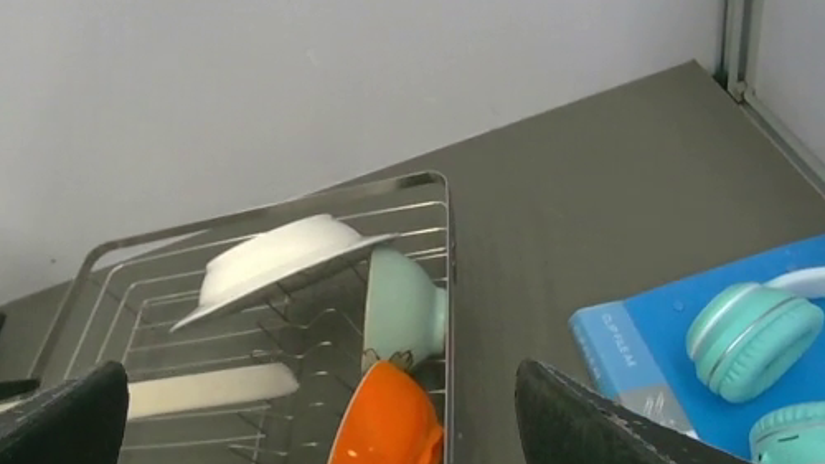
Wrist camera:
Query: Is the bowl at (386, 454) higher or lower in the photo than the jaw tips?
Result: Lower.
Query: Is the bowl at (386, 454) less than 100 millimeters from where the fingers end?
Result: Nope.
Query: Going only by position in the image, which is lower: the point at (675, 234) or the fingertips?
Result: The fingertips.
